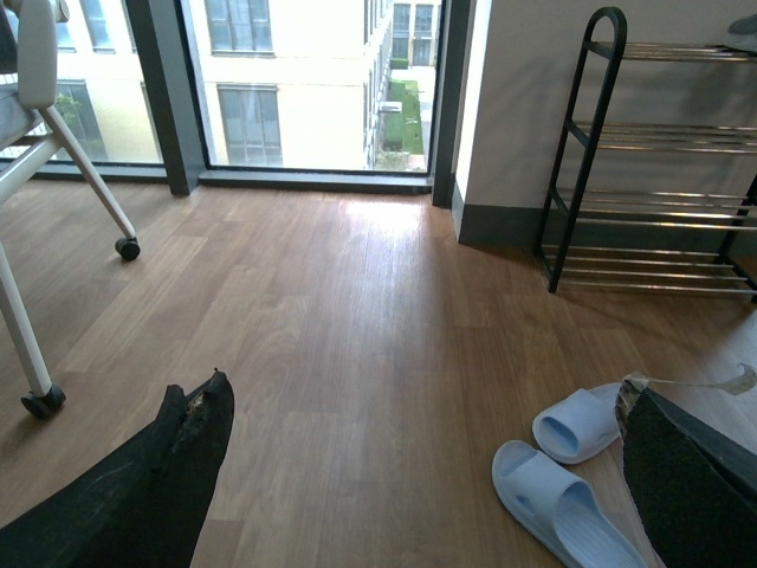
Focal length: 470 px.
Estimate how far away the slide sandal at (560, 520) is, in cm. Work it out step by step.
Physical size ~ 9.2 cm
Edge pixels: (541, 541), (590, 488)
Size in pixels = sqrt((590 - 541)**2 + (541 - 488)**2) = 72 px
Distance from the camera = focal length * physical size / size in pixels = 470 * 9.2 / 72 = 60.1 cm
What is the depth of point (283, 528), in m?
0.608
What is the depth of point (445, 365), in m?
0.856
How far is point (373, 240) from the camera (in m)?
1.262
